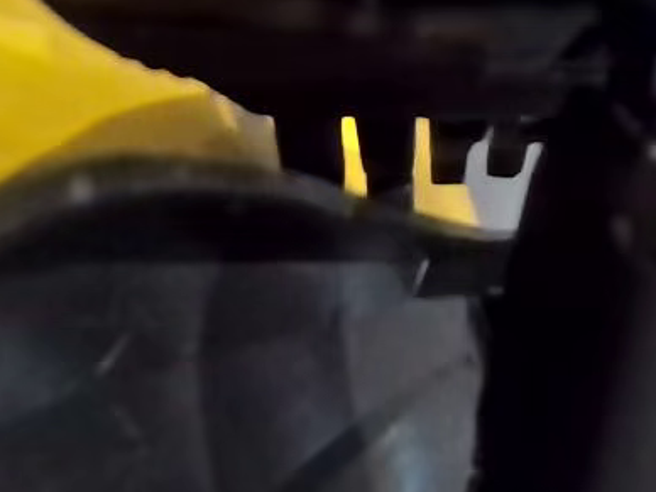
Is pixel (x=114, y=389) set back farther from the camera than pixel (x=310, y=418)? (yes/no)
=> no
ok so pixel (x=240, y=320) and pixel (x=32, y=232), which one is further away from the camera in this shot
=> pixel (x=240, y=320)
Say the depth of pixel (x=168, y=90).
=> approx. 96 mm
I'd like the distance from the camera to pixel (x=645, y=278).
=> approx. 43 mm
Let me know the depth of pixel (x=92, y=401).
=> approx. 84 mm
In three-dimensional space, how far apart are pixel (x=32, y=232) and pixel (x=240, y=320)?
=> approx. 36 mm
